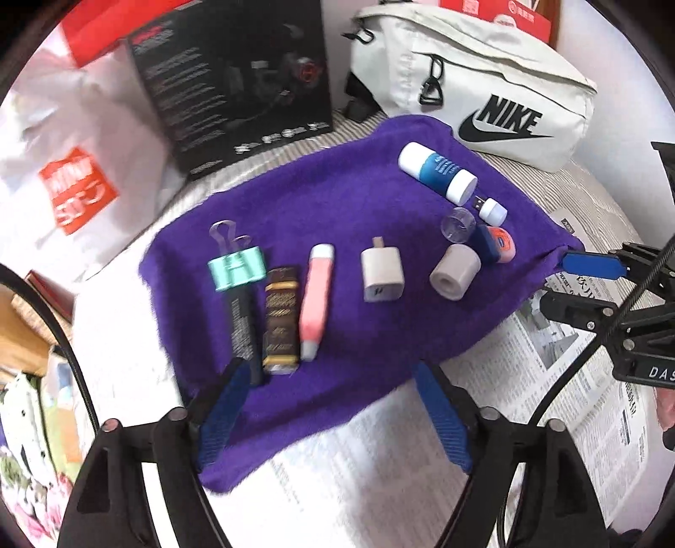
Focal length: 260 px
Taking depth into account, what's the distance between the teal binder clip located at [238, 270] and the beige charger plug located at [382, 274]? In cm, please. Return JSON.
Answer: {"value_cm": 11.2}
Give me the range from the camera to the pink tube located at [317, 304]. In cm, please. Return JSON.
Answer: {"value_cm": 17.9}
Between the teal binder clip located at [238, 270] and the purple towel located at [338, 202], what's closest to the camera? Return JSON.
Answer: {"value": "teal binder clip"}
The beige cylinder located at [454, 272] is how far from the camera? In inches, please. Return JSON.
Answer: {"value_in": 6.4}
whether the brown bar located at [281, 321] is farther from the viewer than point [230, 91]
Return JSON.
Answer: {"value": false}
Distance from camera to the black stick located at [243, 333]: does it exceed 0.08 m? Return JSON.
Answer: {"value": true}
